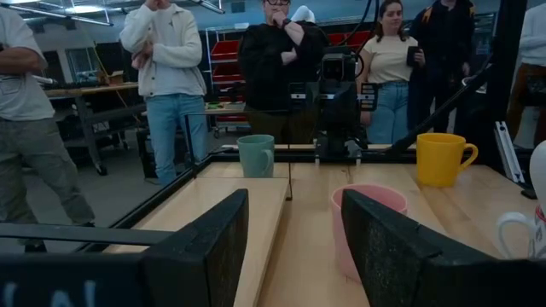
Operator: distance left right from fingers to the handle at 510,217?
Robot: Right: 23.9 cm.
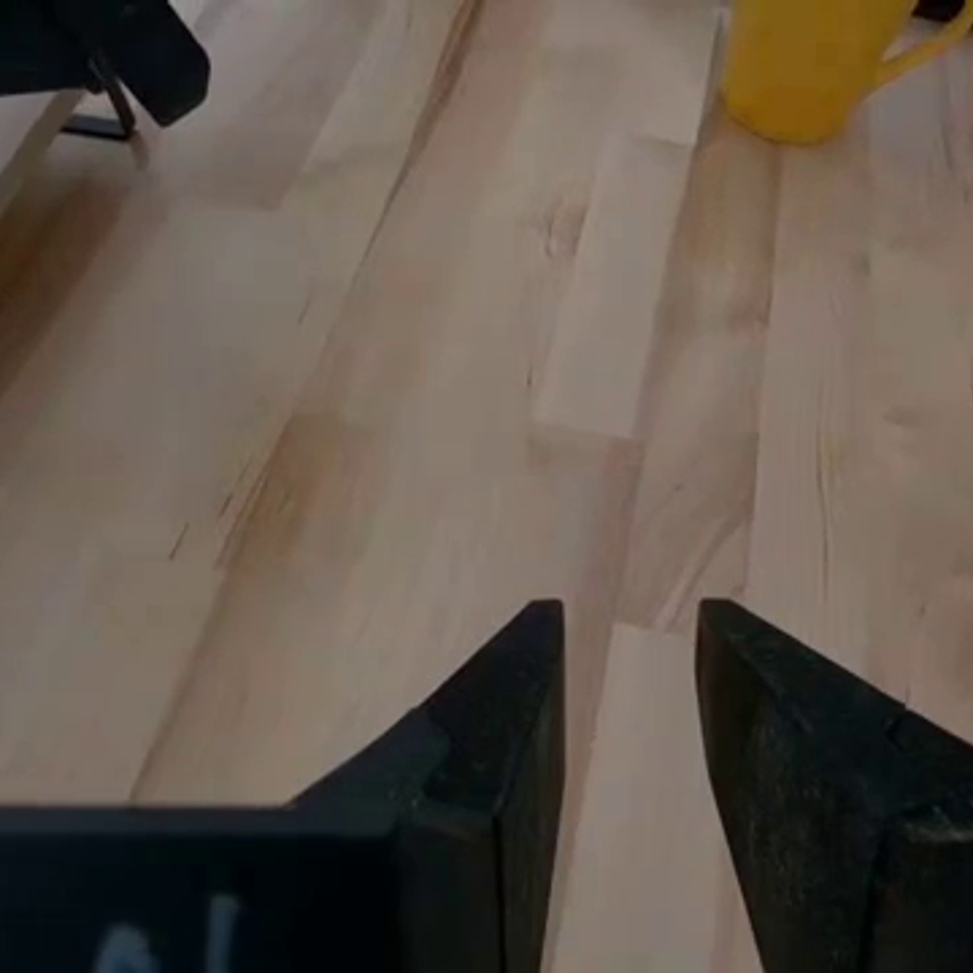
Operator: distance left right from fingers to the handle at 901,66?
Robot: Right: 15.8 cm.
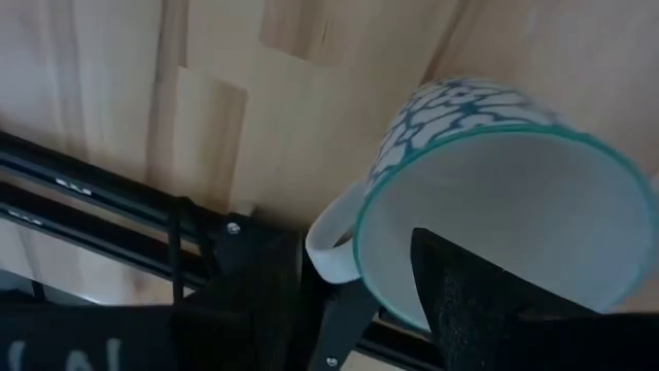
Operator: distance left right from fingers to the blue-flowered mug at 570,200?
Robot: Right: 7.5 cm.
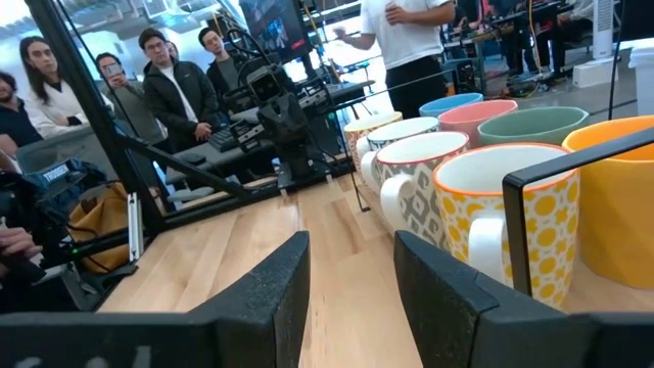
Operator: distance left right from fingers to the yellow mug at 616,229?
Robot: Right: 18.0 cm.
